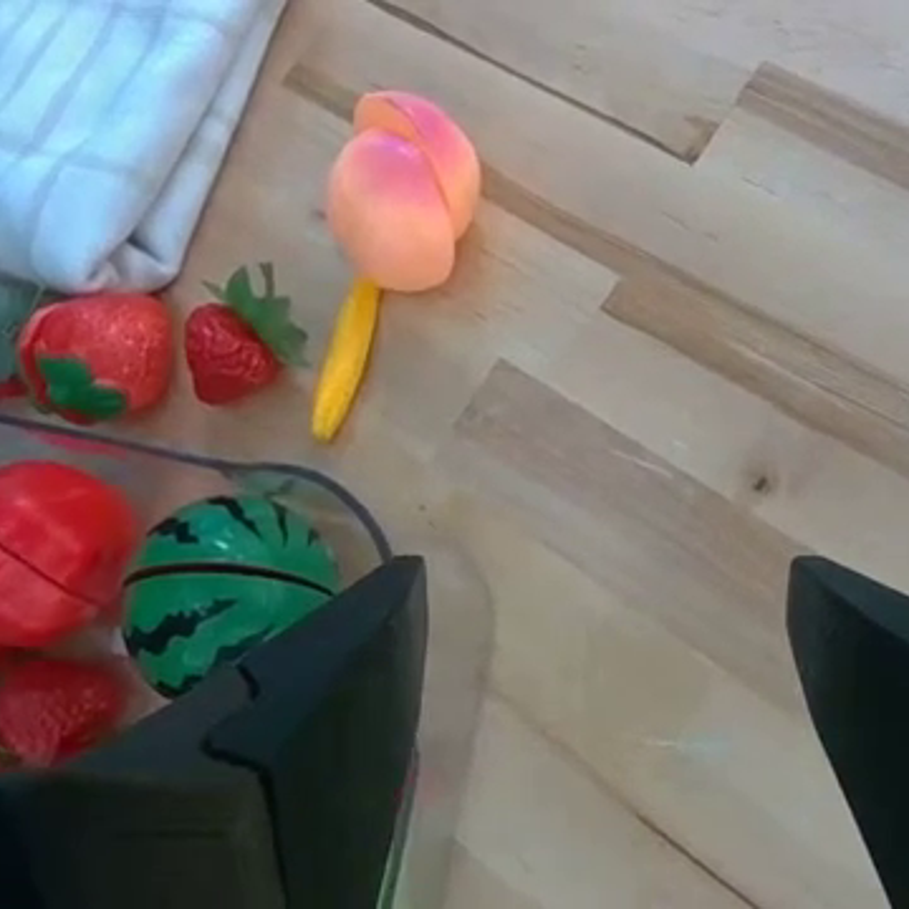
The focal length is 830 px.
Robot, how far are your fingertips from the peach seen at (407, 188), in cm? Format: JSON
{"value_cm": 17.8}
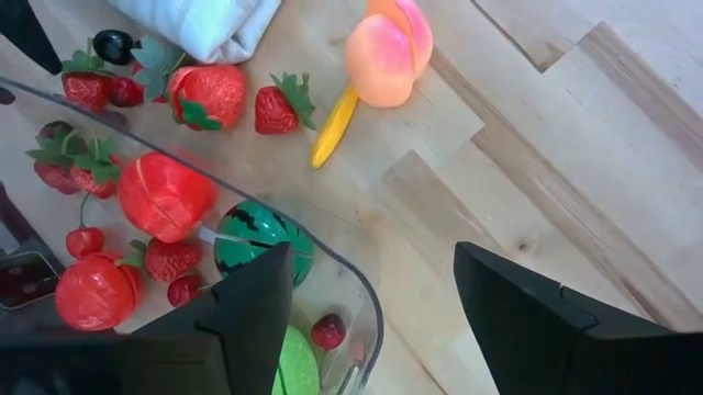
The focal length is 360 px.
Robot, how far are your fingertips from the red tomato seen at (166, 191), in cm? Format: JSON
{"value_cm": 15.6}
